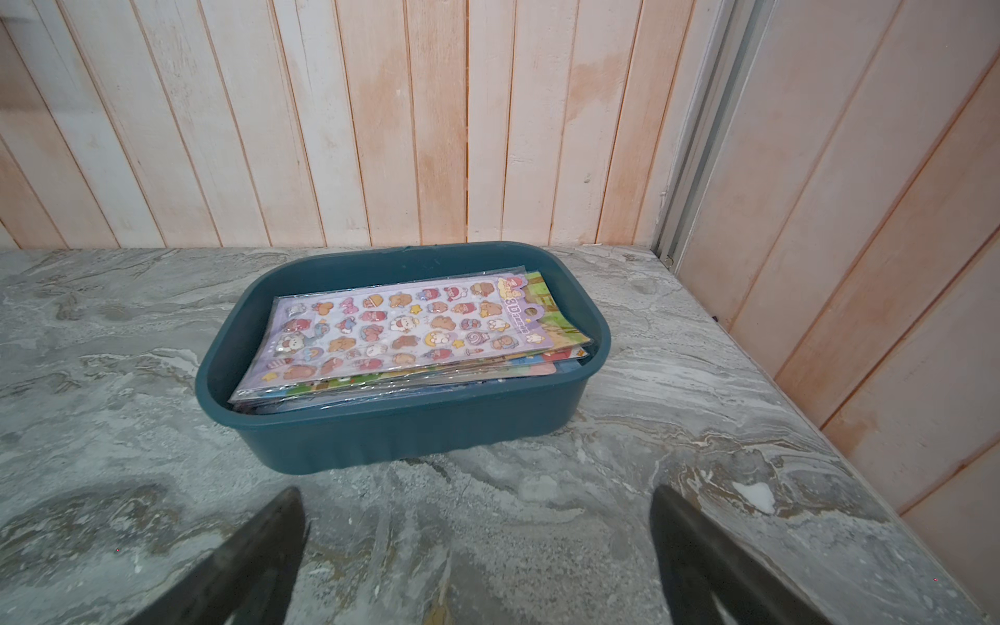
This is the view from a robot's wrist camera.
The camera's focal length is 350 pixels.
From the wrist camera, does the top sheet @ <379, 336> show up left or right of the gripper?
=> left
How far ahead, along the approach direction, is the box @ <411, 432> from the gripper fingers in millimeters?
=> 98
Which direction, left or right, aligns the end effector with the box @ <411, 432>?
=> left
Looking down the gripper's axis, how far ahead of the tips is the top sheet @ <379, 336> in millimeters?
=> 153
